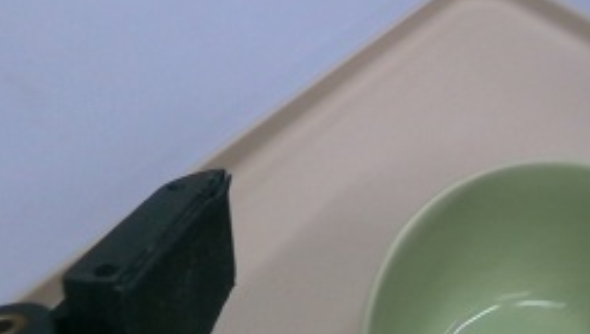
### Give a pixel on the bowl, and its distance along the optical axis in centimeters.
(x=517, y=311), 17.5 cm

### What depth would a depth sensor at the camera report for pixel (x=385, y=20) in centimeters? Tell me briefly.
About 27.9 cm from the camera.

